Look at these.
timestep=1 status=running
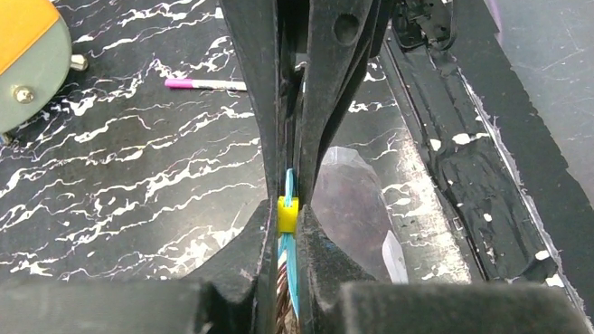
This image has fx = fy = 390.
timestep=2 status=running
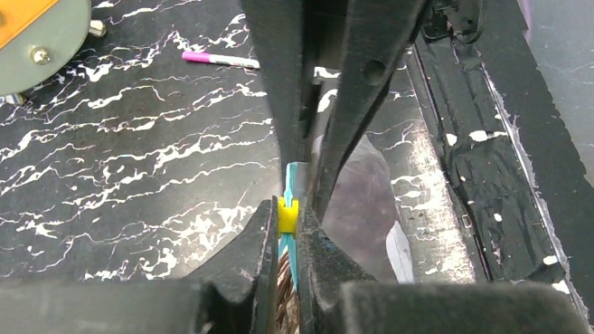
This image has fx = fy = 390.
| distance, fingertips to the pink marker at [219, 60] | 0.414 m |
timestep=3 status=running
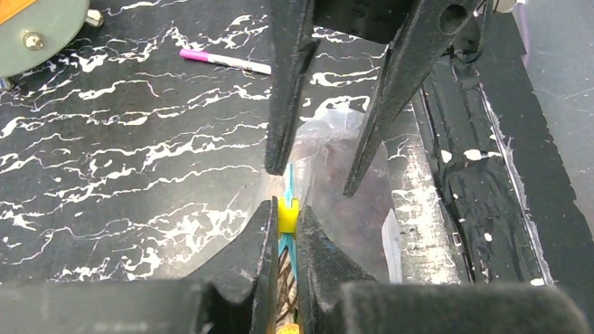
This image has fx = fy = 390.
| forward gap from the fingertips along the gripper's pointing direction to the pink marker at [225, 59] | 0.353 m |
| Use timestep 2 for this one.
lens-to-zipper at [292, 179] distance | 0.156 m |
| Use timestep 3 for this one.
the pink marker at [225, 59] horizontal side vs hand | left |
